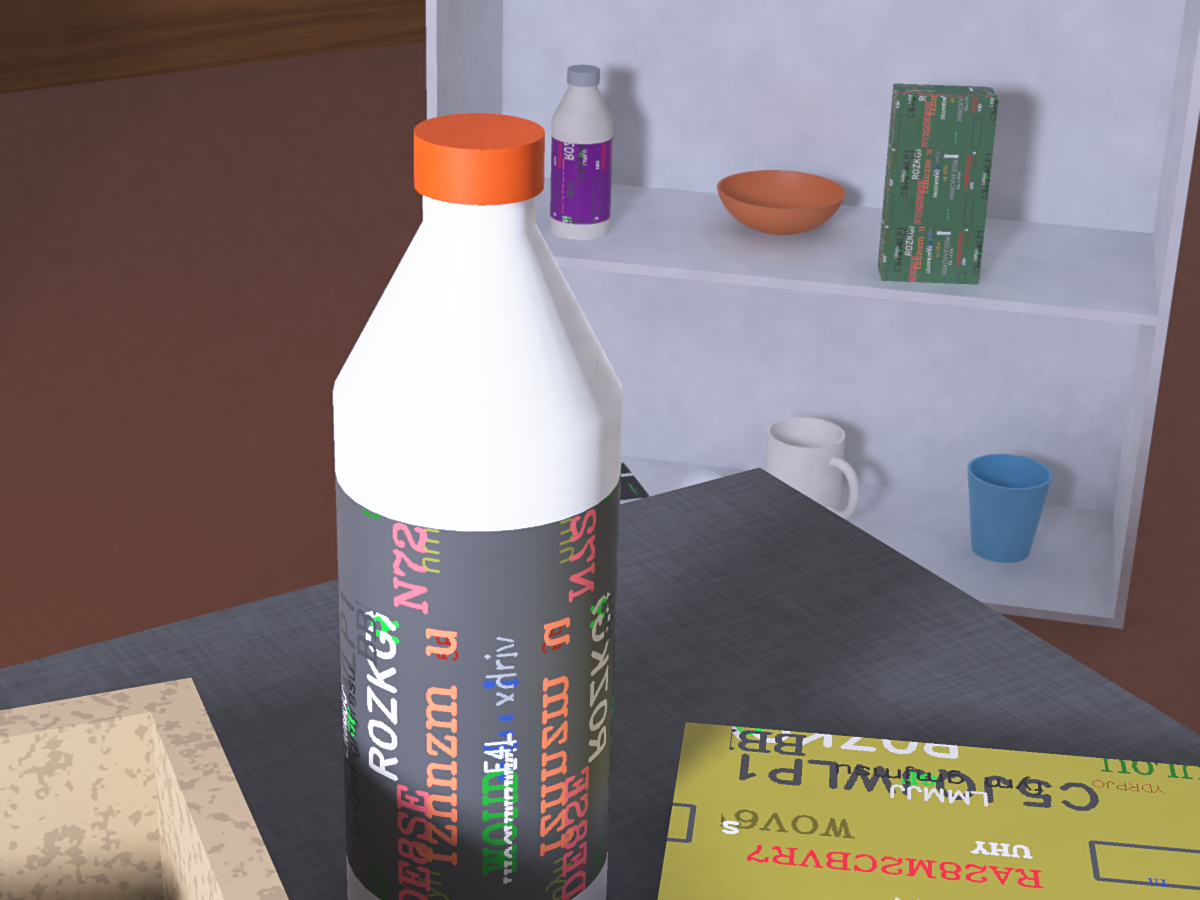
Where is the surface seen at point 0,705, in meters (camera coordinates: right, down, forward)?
(-0.184, 0.078, 0.649)

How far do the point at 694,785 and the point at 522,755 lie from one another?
0.08m

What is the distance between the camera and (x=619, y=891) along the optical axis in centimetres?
57.1

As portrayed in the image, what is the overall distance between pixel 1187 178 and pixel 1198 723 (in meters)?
0.46

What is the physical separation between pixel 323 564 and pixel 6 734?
1.54 meters

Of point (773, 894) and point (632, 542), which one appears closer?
point (773, 894)

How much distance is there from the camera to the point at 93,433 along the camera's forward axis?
2.29 meters

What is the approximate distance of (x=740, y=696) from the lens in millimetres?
665

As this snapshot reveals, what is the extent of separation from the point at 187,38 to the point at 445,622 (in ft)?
10.92

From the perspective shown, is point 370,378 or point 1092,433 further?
point 1092,433

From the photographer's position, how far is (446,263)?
0.48 m

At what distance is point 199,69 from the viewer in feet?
12.14

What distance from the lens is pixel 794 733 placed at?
60.2 cm

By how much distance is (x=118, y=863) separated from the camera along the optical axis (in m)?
0.52

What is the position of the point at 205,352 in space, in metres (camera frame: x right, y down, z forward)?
(-0.469, -0.116, 2.513)

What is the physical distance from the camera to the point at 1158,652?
1.92 metres

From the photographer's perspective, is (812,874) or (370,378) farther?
(812,874)
